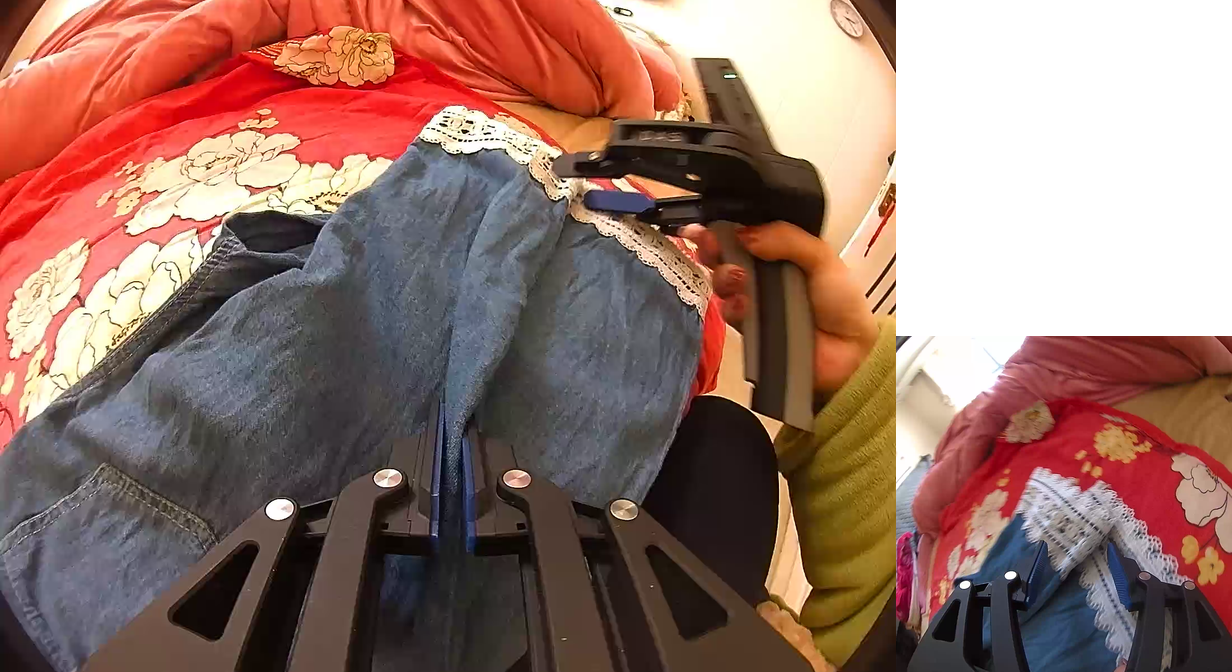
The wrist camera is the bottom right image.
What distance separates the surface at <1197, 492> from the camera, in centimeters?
9.5 centimeters
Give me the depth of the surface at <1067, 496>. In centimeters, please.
15.1 centimeters
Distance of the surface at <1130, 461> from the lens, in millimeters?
168 millimeters
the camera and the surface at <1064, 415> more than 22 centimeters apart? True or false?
true
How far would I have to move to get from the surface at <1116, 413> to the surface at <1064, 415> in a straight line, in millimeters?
148 millimeters
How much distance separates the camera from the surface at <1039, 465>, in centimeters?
31.0 centimeters
